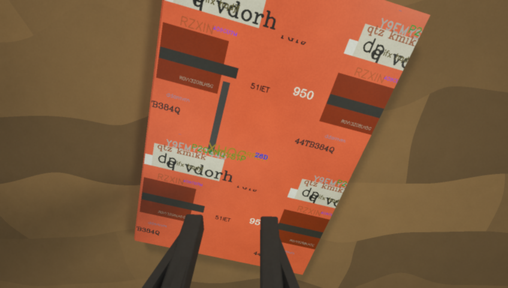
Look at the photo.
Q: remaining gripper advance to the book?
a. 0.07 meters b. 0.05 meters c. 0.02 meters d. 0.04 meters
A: b.
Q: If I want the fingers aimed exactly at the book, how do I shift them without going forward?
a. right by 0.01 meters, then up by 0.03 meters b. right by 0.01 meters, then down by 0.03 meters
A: a.
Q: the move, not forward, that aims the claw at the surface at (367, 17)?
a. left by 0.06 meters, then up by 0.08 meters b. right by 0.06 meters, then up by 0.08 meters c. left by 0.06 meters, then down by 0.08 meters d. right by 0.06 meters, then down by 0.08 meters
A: b.
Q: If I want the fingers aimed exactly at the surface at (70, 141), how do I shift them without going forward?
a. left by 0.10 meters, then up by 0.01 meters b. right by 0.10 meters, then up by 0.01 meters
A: a.
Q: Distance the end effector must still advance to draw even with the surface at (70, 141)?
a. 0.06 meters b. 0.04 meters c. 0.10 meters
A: a.
